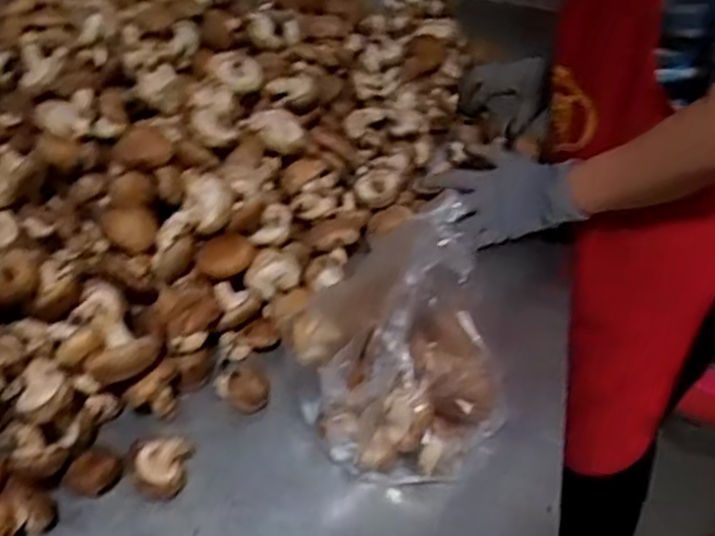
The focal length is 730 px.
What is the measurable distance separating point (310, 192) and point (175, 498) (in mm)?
328

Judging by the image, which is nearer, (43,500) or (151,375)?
(43,500)

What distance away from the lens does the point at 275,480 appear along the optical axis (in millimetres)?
598

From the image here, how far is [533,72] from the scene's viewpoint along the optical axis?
0.930 m

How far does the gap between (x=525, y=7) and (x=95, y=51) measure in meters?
0.838

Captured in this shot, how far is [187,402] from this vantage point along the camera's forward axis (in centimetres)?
62.8

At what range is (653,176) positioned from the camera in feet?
2.105

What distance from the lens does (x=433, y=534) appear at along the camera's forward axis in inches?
22.45

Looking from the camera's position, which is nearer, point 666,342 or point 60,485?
point 60,485

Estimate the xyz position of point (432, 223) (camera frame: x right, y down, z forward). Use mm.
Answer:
(55, -32, 531)

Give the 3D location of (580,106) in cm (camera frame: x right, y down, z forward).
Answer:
(23.4, -16.9, 76.6)

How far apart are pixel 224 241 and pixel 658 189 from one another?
1.307 feet

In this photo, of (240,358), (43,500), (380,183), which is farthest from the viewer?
(380,183)

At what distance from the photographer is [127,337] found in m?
0.569

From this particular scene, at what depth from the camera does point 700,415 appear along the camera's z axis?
5.303 ft

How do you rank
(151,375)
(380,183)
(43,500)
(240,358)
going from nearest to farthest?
(43,500) < (151,375) < (240,358) < (380,183)

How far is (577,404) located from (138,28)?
0.682 meters

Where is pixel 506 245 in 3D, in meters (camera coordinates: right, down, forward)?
(0.163, -0.024, 0.799)

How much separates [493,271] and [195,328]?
1.142ft

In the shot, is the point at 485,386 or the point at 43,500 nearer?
the point at 43,500

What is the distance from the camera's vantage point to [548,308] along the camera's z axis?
0.724m

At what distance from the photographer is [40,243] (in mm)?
638

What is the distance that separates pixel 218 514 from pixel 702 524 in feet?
4.567
